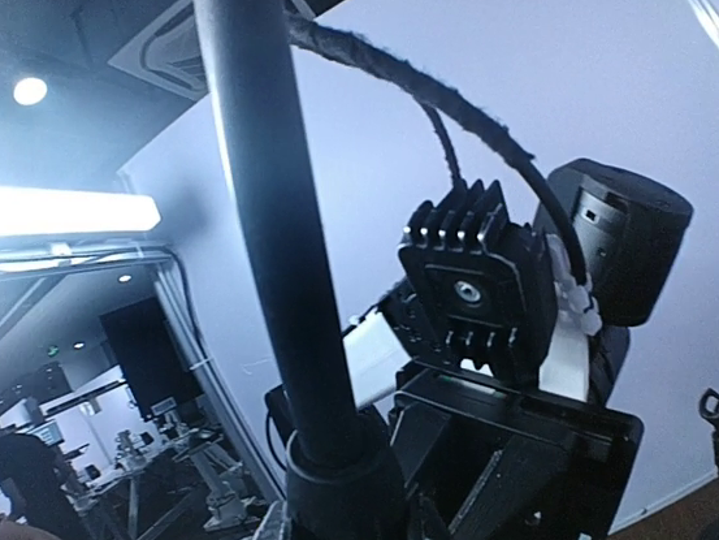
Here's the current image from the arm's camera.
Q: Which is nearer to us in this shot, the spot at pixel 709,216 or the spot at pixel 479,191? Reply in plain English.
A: I'd say the spot at pixel 479,191.
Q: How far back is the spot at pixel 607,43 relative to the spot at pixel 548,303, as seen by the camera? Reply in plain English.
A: It's 42.0 centimetres farther away.
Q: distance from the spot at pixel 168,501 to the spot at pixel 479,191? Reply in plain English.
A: approx 451.6 centimetres
